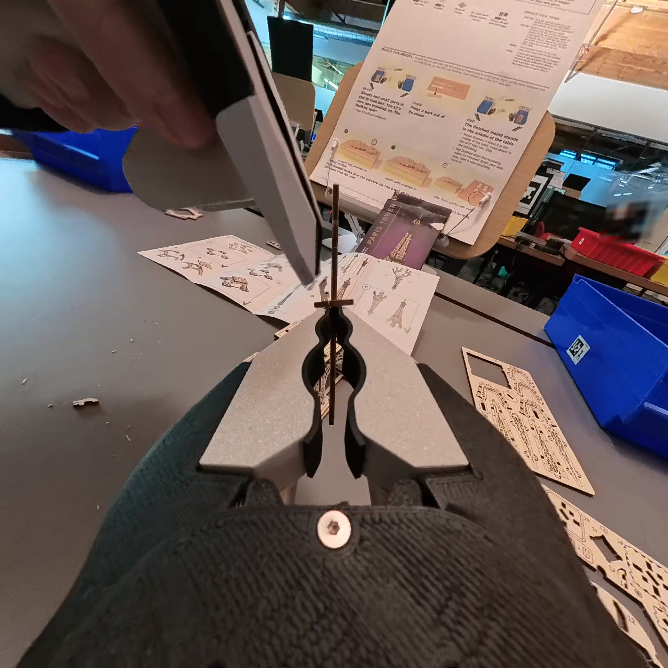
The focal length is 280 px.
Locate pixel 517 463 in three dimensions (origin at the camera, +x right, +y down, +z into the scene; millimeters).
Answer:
(42, 30, 65)

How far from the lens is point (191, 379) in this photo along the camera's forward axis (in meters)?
0.213

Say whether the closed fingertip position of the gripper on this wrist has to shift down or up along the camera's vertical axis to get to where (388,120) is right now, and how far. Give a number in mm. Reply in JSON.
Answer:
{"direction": "up", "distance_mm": 326}

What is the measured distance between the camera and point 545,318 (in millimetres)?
567

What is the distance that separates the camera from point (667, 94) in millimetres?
4597

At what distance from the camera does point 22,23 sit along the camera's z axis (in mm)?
87

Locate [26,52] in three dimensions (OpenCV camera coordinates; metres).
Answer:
(-0.101, -0.093, 0.092)

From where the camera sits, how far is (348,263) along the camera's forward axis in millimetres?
368

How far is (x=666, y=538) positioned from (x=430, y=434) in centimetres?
29.7

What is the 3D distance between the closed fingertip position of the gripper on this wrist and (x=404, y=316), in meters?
0.186

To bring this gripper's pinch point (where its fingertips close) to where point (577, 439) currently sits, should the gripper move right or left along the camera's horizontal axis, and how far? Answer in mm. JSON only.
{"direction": "right", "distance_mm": 243}

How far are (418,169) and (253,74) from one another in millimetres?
423

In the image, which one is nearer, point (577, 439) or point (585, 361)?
point (577, 439)

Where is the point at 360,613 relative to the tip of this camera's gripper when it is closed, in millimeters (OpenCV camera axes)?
(4, 55, -112)

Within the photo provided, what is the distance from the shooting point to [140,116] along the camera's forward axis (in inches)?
3.54

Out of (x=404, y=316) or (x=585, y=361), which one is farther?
(x=585, y=361)

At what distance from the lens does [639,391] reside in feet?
0.899

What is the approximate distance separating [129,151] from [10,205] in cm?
42.6

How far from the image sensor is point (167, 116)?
88 millimetres

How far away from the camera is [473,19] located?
1.401ft

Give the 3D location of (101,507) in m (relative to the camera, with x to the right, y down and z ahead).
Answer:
(-0.114, 0.085, 0.137)

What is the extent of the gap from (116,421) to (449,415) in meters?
0.194

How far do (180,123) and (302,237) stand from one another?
51 millimetres

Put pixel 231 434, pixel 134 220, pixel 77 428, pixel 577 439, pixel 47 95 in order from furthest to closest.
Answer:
1. pixel 134 220
2. pixel 577 439
3. pixel 77 428
4. pixel 47 95
5. pixel 231 434

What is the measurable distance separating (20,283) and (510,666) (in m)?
0.374

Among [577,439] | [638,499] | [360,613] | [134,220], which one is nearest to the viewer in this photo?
[360,613]

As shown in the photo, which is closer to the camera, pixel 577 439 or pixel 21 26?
pixel 21 26
